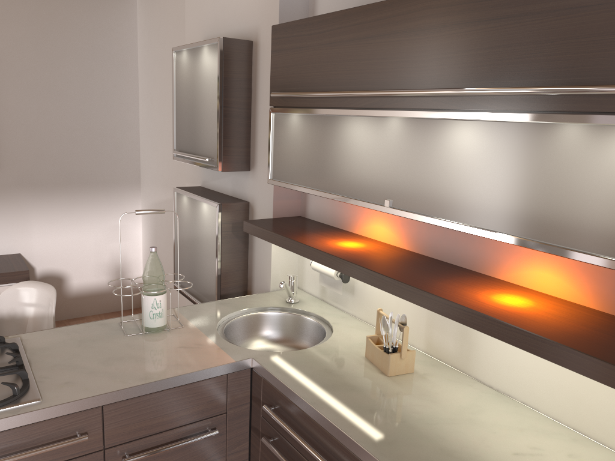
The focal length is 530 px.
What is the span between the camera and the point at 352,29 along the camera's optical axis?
5.31ft

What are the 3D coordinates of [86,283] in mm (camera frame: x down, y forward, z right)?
(441, 4420, -1832)

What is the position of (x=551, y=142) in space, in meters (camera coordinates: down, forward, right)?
(-0.19, 1.13, 0.52)

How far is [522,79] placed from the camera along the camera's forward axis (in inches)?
45.9

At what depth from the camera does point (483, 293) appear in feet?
4.84

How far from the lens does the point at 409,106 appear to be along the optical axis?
1.45 metres

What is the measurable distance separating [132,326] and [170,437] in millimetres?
501

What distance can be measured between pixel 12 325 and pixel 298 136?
1.84m

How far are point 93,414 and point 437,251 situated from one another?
119 centimetres

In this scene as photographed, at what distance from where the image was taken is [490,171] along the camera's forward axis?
1261mm

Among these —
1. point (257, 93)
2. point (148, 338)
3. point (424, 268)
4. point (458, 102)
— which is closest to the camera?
point (458, 102)

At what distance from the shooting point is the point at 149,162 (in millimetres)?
4268

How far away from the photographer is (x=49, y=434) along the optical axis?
148 cm

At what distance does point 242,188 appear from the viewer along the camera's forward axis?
265 cm

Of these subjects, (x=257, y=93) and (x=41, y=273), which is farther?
(x=41, y=273)

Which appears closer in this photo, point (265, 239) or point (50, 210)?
point (265, 239)

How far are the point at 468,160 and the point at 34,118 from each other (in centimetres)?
366

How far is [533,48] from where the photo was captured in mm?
1139

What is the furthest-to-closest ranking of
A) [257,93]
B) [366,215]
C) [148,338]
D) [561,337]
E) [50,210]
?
[50,210] > [257,93] > [366,215] > [148,338] > [561,337]

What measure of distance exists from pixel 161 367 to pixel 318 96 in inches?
40.0

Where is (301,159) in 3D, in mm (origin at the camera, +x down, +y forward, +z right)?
(-254, 1919, -23)

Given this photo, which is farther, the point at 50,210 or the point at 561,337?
the point at 50,210

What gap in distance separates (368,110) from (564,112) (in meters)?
0.61
